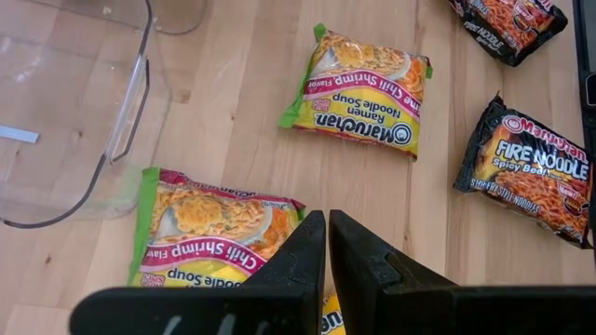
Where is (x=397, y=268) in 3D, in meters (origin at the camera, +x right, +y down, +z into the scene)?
(0.020, 0.020, 0.062)

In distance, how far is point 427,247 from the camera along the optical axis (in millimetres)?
303

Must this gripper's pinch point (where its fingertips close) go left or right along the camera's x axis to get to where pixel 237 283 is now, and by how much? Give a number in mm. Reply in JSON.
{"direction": "left", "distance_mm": 60}

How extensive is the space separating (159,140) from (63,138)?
0.081 meters

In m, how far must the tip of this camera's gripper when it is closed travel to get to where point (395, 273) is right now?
0.051

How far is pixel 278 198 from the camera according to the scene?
0.263 metres

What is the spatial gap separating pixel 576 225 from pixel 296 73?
321 millimetres

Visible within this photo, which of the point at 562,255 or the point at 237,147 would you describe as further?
the point at 562,255

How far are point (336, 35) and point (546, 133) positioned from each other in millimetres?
250

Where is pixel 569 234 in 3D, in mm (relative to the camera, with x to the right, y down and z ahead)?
(270, 65, 299)

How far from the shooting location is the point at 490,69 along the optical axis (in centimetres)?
36.5

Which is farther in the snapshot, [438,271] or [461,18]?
[461,18]

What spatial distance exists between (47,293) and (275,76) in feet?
0.900

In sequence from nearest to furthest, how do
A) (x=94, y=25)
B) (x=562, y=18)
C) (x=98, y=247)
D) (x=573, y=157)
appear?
(x=98, y=247)
(x=94, y=25)
(x=573, y=157)
(x=562, y=18)

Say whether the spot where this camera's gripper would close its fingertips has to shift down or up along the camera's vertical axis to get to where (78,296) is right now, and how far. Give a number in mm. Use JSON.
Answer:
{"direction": "down", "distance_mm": 84}

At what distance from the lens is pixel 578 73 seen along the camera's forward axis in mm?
388

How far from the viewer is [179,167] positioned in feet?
0.913

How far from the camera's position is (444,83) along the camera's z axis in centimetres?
34.9

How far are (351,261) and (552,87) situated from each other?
1.473ft

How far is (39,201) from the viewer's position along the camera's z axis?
0.252 metres

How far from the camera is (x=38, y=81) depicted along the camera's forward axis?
27.2 cm

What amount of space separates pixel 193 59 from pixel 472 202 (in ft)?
1.078

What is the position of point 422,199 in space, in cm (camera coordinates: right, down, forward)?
(12.6, 3.1, 31.3)

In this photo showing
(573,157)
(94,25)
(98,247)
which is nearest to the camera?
(98,247)

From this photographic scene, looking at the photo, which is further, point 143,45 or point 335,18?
point 335,18

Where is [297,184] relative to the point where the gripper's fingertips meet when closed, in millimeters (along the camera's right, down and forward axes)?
(-13, -4, 184)

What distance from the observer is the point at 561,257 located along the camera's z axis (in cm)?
32.7
